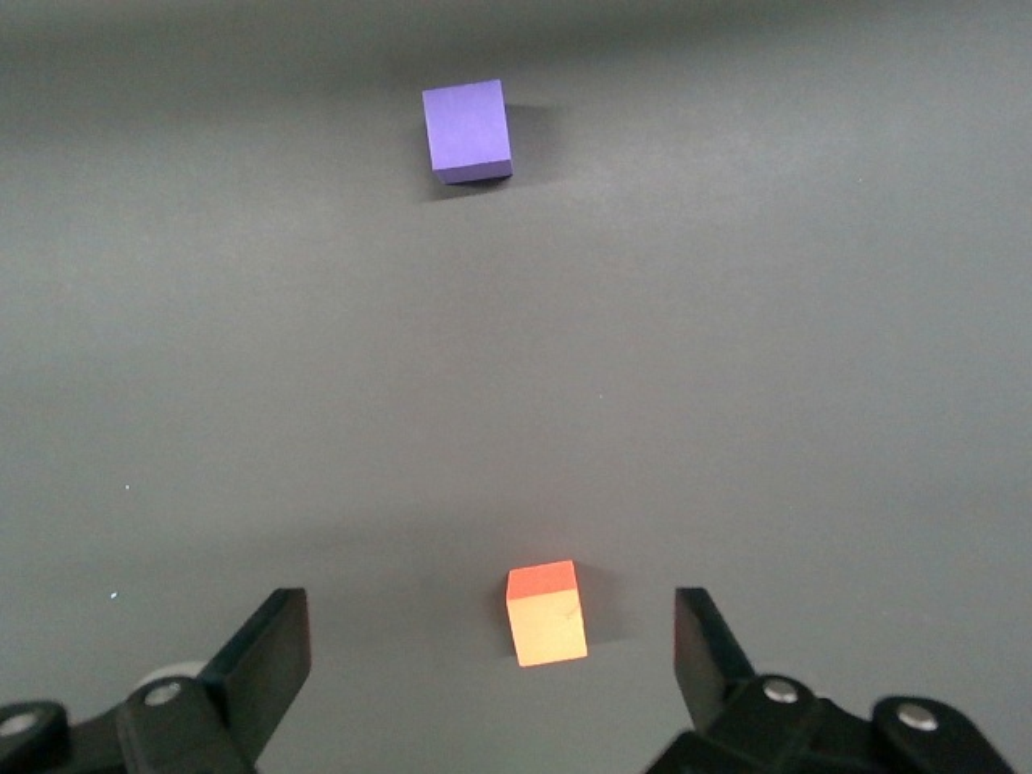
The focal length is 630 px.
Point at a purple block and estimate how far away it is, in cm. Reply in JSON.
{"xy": [468, 129], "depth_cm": 48.1}
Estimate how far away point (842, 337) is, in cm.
55.0
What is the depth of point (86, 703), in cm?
62.5
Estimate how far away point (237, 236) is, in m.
0.55
